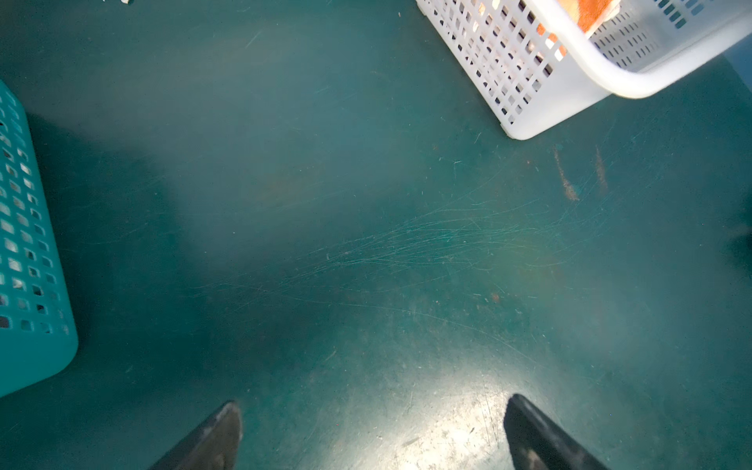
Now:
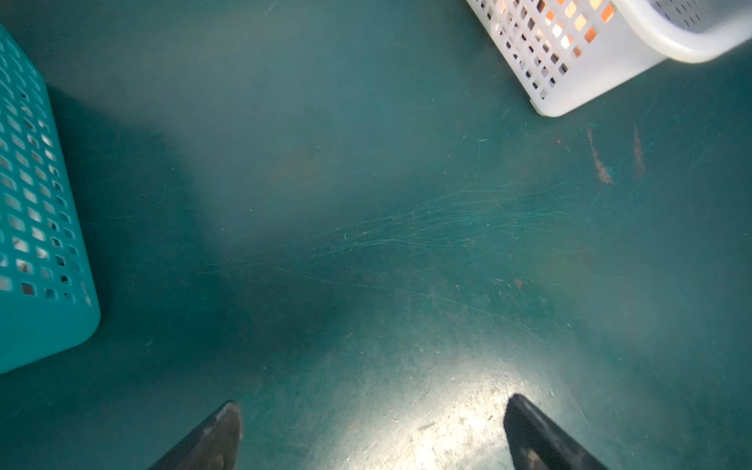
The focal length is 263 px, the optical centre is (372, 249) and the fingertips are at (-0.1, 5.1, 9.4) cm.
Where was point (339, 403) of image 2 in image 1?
[324, 422]
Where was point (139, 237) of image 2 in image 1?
[120, 262]
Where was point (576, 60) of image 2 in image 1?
[537, 92]
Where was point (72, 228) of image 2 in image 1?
[50, 256]
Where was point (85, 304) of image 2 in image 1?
[62, 333]
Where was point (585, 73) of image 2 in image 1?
[546, 103]
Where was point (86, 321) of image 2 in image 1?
[64, 350]
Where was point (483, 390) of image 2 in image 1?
[465, 403]
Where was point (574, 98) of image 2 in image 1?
[539, 124]
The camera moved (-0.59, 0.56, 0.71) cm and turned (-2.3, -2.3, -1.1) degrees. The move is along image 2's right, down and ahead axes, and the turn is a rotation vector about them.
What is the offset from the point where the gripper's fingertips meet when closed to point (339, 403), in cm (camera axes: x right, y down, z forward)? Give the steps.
Same point in image 1: (324, 422)
Lens distortion: small
Corrected for the turn = (324, 422) rotated by (2.3, 2.3, 1.1) degrees = (333, 405)
Disparity in x = 333 - 339 = -6 px, too small to triangulate
Estimated depth ≈ 18.2 cm
Right of the camera ≈ -2.2 cm
Down from the camera ≈ 9.8 cm
Offset = (right, down, depth) - fingertips = (-2.2, 9.8, 18.2) - (-0.1, 5.1, 9.4) = (-2.1, 4.7, 8.8) cm
Would the fingertips close on that exact spot? no
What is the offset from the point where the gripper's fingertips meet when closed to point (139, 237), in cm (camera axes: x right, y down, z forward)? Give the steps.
Same point in image 1: (120, 262)
Lens distortion: small, but non-square pixels can throw off triangulation
Estimated depth ≈ 18.5 cm
Right of the camera = (x - centre x) * depth / focal length = (139 - 372) * 18.5 / 263 = -16.4 cm
Down from the camera = (y - centre y) * depth / focal length = (237 - 249) * 18.5 / 263 = -0.8 cm
Offset = (right, down, depth) - fingertips = (-16.4, -0.8, 18.5) - (-0.1, 5.1, 9.4) = (-16.3, -5.9, 9.1) cm
Would the fingertips close on that exact spot? no
